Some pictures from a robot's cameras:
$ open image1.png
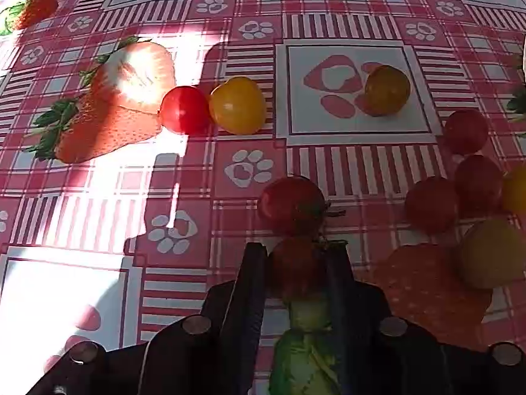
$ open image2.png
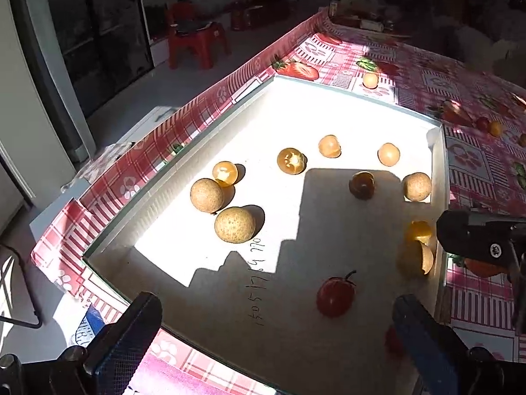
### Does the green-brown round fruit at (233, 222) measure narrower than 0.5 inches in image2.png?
no

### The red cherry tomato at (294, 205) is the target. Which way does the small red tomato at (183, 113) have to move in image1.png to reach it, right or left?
right

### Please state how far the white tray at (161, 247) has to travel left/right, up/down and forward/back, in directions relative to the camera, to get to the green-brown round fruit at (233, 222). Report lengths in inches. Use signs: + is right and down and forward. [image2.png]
2.2, -0.7, -0.5

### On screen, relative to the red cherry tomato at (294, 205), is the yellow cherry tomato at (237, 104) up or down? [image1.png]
up

